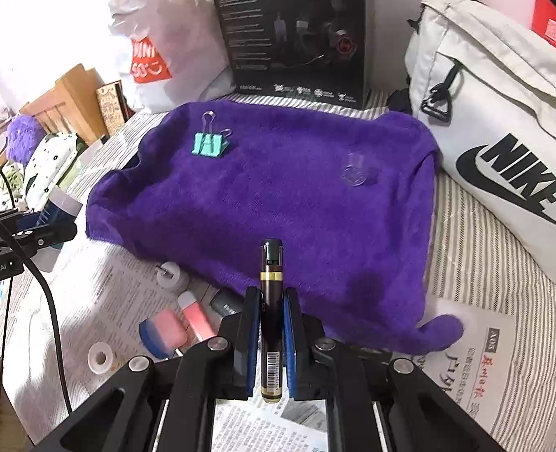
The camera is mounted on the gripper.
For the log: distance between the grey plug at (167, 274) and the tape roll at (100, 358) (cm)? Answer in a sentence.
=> They're about 9.8cm apart.
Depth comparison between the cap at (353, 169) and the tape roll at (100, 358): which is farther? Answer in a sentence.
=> The cap is the more distant one.
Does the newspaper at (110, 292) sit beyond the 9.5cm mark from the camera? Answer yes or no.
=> yes
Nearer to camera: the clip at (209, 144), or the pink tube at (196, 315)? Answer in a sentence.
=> The pink tube sits closer.
